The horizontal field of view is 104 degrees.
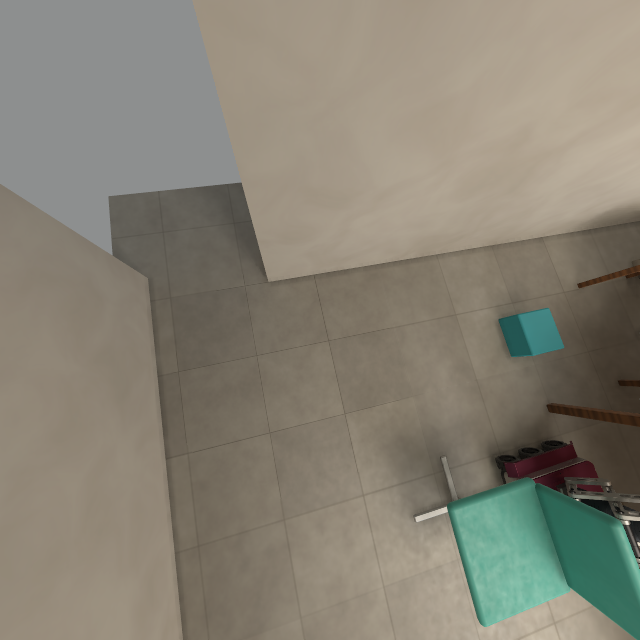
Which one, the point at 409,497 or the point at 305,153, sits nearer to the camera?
the point at 305,153

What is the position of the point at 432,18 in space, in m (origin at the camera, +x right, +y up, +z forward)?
(0.283, 0.759, 0.622)

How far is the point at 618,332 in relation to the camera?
7.897ft

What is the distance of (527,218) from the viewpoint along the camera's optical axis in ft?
6.527

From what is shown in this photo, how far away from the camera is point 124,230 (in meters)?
2.081

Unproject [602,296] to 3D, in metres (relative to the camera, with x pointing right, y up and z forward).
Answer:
(2.825, 0.235, 2.471)

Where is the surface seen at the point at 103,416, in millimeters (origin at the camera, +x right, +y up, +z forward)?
(-1135, -506, 1296)

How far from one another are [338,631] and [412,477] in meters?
1.103

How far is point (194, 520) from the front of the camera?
172.4 cm

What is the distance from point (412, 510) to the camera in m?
1.889

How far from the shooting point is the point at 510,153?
46.53 inches

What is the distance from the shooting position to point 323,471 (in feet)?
6.154

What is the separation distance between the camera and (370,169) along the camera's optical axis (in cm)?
108.7

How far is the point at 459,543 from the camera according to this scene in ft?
4.670

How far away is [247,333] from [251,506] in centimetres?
125.9

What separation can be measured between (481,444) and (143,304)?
292.1 centimetres

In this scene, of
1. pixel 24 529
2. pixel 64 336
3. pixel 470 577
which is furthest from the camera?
pixel 470 577

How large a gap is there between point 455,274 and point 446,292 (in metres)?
0.213

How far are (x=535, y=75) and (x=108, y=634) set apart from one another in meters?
2.772

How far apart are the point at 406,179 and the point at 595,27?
2.097ft

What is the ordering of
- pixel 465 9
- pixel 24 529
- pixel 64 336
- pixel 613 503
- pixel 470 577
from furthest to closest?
1. pixel 613 503
2. pixel 470 577
3. pixel 64 336
4. pixel 24 529
5. pixel 465 9

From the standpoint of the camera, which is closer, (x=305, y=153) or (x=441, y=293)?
(x=305, y=153)

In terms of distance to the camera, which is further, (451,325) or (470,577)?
(451,325)
